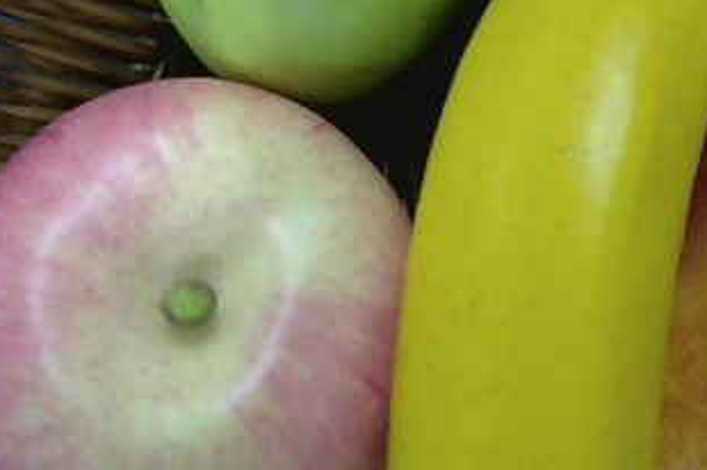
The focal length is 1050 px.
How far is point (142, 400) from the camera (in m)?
0.147
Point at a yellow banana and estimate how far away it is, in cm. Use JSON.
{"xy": [569, 144], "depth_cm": 15.1}
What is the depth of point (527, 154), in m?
0.152
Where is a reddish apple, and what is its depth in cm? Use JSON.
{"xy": [163, 315], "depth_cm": 15.2}
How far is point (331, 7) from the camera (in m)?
0.167
